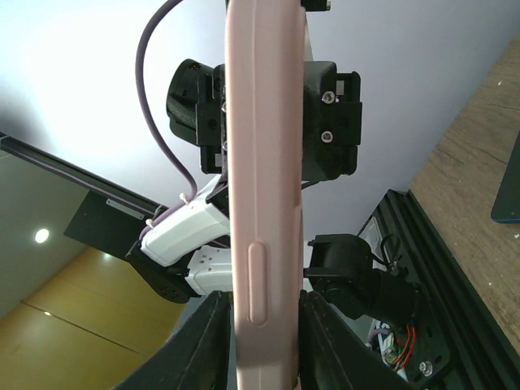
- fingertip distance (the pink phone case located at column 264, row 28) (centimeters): 7.5
